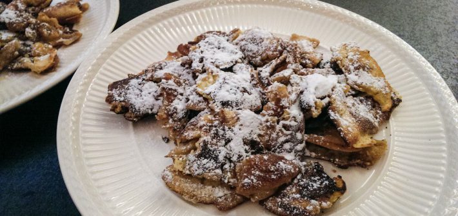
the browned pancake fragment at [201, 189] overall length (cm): 5.3
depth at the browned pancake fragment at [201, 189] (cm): 25.9
